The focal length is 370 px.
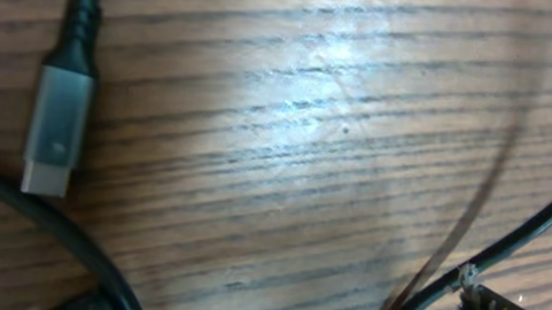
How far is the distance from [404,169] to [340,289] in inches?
1.61

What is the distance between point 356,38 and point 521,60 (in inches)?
2.18

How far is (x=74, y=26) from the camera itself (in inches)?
3.39

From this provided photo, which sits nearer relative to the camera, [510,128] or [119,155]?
[119,155]

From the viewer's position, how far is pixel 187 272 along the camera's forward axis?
0.328 ft

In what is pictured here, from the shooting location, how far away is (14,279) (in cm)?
9.2

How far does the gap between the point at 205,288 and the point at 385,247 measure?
0.05 metres

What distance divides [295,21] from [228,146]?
3.6 centimetres

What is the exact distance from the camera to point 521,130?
11.5 centimetres

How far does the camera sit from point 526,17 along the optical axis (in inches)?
4.28

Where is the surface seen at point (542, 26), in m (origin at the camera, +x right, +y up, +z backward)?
(0.082, 0.040, -0.110)

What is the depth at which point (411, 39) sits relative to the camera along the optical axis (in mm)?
102

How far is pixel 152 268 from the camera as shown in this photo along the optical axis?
9.8 cm

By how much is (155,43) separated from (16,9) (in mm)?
28

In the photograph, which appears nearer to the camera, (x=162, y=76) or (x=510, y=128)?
(x=162, y=76)

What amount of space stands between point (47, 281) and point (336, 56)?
9.2 cm

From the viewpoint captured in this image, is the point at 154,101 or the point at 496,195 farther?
the point at 496,195

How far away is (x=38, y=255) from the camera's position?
0.303ft

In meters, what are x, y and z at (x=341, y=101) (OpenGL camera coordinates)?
(0.018, 0.014, -0.101)

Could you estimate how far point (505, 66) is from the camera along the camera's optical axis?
11.0 centimetres

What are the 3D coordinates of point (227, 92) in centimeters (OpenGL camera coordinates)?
(-1.2, 1.6, -9.5)
